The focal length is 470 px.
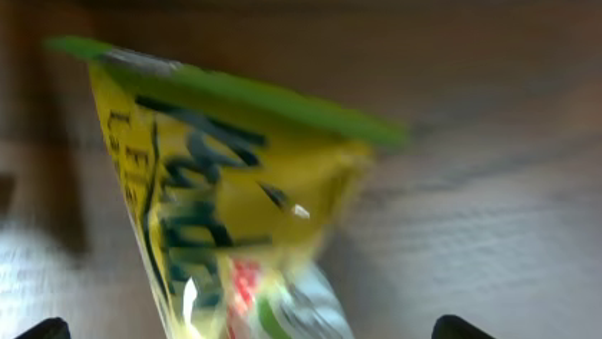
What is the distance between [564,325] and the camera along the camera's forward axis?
0.673ft

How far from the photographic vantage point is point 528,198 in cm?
16.0

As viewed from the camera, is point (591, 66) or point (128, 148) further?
point (591, 66)

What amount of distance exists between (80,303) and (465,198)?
0.11m

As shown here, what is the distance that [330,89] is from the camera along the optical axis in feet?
0.37

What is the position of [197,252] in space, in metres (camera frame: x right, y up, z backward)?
(-0.019, -0.015, -0.083)

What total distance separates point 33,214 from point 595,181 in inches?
6.93

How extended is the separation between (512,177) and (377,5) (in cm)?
7.6

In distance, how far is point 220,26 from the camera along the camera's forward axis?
0.10 m

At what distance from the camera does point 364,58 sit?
0.11 m

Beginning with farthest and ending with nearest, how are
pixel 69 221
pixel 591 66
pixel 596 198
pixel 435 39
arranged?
pixel 596 198 → pixel 591 66 → pixel 435 39 → pixel 69 221

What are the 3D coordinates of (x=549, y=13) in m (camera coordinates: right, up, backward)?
(0.065, 0.041, -0.132)

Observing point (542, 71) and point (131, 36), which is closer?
point (131, 36)

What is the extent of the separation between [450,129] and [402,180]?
19 millimetres

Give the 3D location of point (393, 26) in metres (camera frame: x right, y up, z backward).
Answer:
(0.021, 0.033, -0.113)

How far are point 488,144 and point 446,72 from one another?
3.0 centimetres

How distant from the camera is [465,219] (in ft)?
0.50

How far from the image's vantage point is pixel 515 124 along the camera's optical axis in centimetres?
14.4

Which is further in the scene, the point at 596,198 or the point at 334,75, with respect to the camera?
the point at 596,198

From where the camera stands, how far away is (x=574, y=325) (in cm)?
20.8

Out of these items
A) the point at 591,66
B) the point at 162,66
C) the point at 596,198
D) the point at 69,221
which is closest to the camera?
the point at 162,66

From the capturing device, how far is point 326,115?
76mm

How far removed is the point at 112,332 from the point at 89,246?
2.7cm
